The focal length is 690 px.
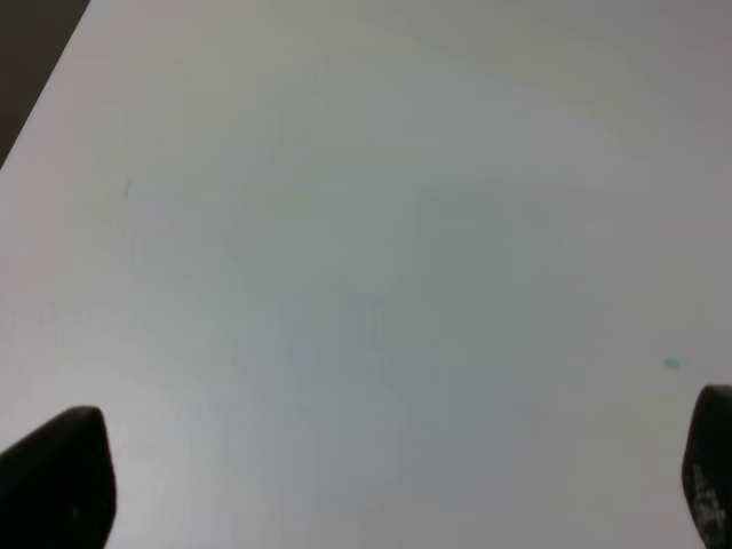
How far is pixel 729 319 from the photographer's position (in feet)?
1.38

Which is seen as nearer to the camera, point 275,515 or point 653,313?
point 275,515

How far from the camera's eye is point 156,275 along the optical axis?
0.40 metres

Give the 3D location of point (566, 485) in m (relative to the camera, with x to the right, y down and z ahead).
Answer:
(0.103, 0.109, 0.357)

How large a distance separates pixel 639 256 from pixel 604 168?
0.234 feet

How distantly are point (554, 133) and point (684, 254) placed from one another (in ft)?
0.39

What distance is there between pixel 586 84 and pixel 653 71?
0.193 ft

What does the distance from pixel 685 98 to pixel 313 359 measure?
348mm

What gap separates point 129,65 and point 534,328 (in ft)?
1.05

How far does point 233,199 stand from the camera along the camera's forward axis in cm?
42.9

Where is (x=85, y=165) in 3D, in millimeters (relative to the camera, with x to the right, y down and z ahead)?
(-172, -65, 432)

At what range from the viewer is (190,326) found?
1.250 ft

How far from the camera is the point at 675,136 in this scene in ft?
1.63

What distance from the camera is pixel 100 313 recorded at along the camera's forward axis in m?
0.38

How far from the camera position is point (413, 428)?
0.36 metres

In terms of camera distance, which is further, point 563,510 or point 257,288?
point 257,288

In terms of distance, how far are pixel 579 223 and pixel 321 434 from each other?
217 millimetres

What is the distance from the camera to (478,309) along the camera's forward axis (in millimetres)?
407

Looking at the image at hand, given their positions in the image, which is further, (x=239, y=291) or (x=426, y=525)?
(x=239, y=291)

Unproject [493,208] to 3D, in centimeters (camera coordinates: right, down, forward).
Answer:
(8.3, -4.0, 44.8)

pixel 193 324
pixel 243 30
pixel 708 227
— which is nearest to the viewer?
pixel 193 324

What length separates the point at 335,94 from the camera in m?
0.49

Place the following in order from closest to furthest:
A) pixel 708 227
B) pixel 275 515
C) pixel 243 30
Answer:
pixel 275 515 → pixel 708 227 → pixel 243 30
